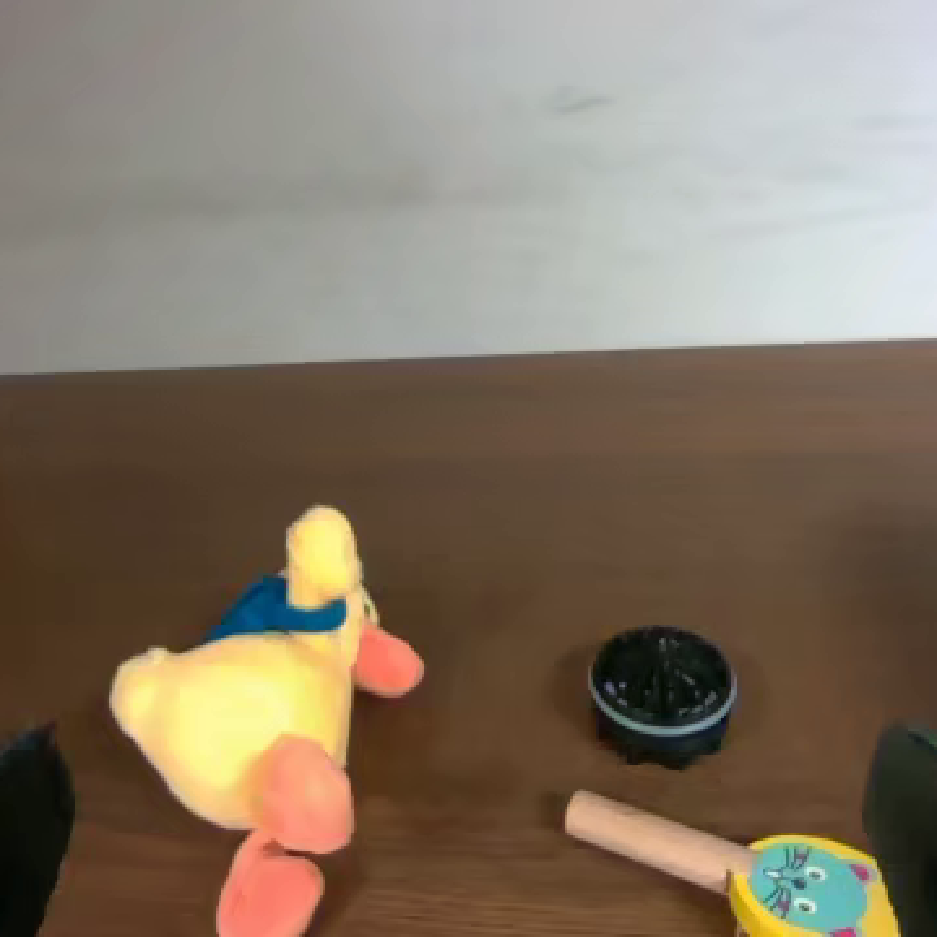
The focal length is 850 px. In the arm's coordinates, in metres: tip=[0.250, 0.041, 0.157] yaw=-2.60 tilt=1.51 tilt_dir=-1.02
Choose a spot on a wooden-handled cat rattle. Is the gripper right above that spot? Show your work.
Wooden-handled cat rattle: at (797, 883)
Going straight down, the gripper lands: below the image
Offset right in the image ~ 0.079 m
Offset up in the image ~ 0.083 m
Image right, in the arm's axes = (cos(yaw), sin(yaw)) = (cos(-2.60), sin(-2.60)) = (-0.857, -0.516)
Image up, in the arm's axes = (-sin(yaw), cos(yaw)) = (0.516, -0.857)
Move = offset right * image right + offset up * image up = 0.079 * (-0.857, -0.516) + 0.083 * (0.516, -0.857) = (-0.025, -0.112) m
Target = tip + move = (0.250, 0.041) + (-0.025, -0.112) = (0.225, -0.071) m
Length of the move = sqrt((-0.025)**2 + (-0.112)**2) = 0.115 m
Lined up (within 0.02 m)? 0.115 >= 0.02, so no
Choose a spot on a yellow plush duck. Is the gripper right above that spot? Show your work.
Yellow plush duck: at (230, 711)
Going straight down, the gripper lands: below the image
Offset right in the image ~ -0.088 m
Offset up in the image ~ 0.128 m
Image right, in the arm's axes = (cos(yaw), sin(yaw)) = (cos(-2.60), sin(-2.60)) = (-0.857, -0.516)
Image up, in the arm's axes = (-sin(yaw), cos(yaw)) = (0.516, -0.857)
Move = offset right * image right + offset up * image up = -0.088 * (-0.857, -0.516) + 0.128 * (0.516, -0.857) = (0.141, -0.064) m
Target = tip + move = (0.250, 0.041) + (0.141, -0.064) = (0.391, -0.023) m
Length of the move = sqrt(0.141**2 + (-0.064)**2) = 0.155 m
Lined up (within 0.02 m)? 0.155 >= 0.02, so no
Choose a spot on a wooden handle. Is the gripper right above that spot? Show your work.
Wooden handle: at (670, 847)
Going straight down, the gripper lands: below the image
Offset right in the image ~ 0.047 m
Offset up in the image ~ 0.101 m
Image right, in the arm's axes = (cos(yaw), sin(yaw)) = (cos(-2.60), sin(-2.60)) = (-0.857, -0.516)
Image up, in the arm's axes = (-sin(yaw), cos(yaw)) = (0.516, -0.857)
Move = offset right * image right + offset up * image up = 0.047 * (-0.857, -0.516) + 0.101 * (0.516, -0.857) = (0.012, -0.111) m
Target = tip + move = (0.250, 0.041) + (0.012, -0.111) = (0.262, -0.070) m
Length of the move = sqrt(0.012**2 + (-0.111)**2) = 0.112 m
Lined up (within 0.02 m)? 0.112 >= 0.02, so no
